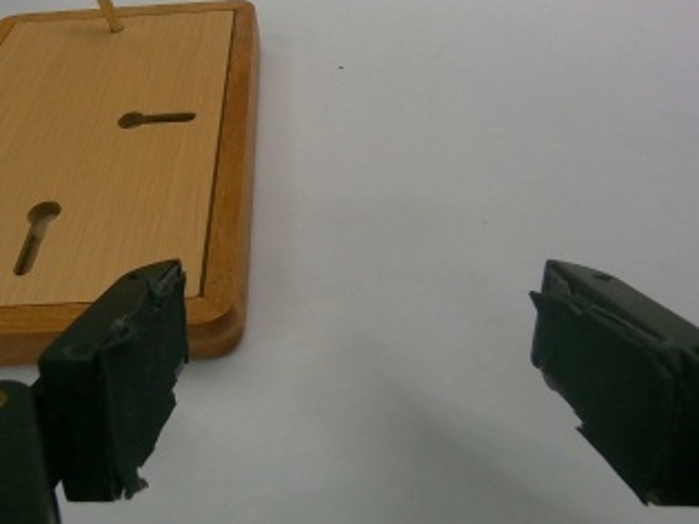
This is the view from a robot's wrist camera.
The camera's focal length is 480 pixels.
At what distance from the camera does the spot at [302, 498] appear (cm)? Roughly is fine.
Roughly 12 centimetres from the viewpoint.
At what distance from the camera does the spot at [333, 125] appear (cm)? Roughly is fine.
About 20 centimetres from the camera.
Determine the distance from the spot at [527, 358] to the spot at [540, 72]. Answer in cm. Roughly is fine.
That's roughly 15 centimetres.
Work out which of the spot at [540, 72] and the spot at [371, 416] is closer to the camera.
The closer one is the spot at [371, 416].
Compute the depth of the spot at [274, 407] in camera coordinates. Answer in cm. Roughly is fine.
It's 13 centimetres away.
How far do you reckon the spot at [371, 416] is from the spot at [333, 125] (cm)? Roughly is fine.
It comes to 12 centimetres.
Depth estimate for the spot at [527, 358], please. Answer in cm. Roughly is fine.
It's roughly 14 centimetres from the lens.
